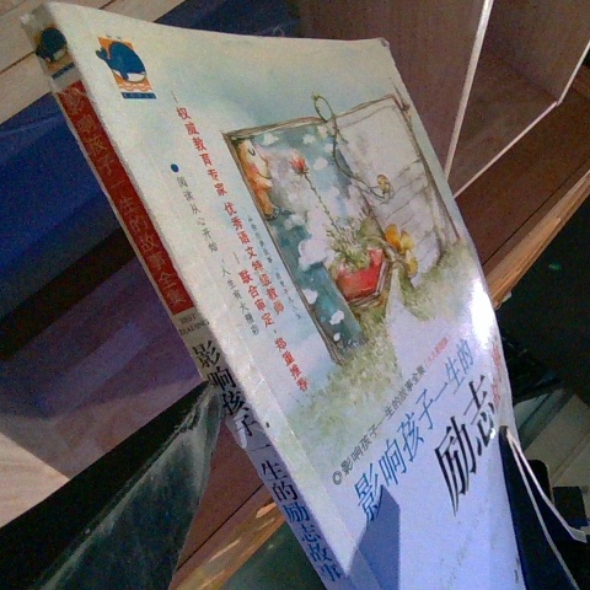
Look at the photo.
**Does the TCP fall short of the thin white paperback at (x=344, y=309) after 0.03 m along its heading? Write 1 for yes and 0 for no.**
1

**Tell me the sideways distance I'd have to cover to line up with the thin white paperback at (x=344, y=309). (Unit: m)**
Approximately 0.016 m left.

